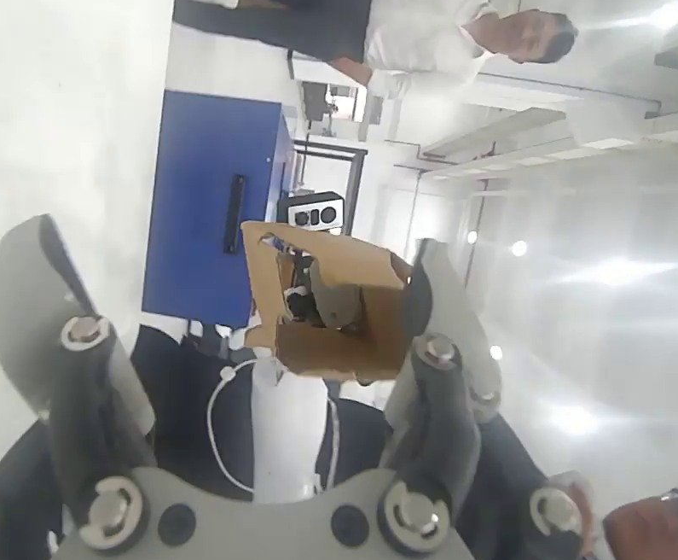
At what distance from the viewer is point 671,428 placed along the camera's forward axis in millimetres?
3967

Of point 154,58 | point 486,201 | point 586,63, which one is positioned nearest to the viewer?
point 154,58

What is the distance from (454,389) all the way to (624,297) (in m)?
5.253

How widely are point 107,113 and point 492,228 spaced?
626.7 cm

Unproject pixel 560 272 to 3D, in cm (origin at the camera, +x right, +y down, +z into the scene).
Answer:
(256.2, -9.6, 517.8)

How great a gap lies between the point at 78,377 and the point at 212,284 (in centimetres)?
65.6

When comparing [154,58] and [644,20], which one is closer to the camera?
[154,58]

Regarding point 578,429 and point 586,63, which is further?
point 578,429

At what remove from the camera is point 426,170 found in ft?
20.729

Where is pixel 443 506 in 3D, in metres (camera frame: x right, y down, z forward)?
(0.016, 0.034, 0.068)

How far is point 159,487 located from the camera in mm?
62

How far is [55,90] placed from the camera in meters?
0.290

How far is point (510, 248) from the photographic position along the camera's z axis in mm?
5864

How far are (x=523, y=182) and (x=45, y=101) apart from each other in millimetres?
6237

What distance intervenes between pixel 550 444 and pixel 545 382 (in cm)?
65.9

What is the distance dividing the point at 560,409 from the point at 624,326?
44.90 inches

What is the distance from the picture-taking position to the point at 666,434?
4003 millimetres

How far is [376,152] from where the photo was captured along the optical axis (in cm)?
619.2

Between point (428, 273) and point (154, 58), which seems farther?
point (154, 58)

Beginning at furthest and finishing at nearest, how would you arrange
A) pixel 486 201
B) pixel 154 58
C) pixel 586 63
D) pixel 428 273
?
pixel 486 201
pixel 586 63
pixel 154 58
pixel 428 273

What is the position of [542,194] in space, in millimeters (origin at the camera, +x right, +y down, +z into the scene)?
(2571, -1096, 5527)

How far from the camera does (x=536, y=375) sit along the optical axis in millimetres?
5271

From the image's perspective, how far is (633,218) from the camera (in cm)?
451.8
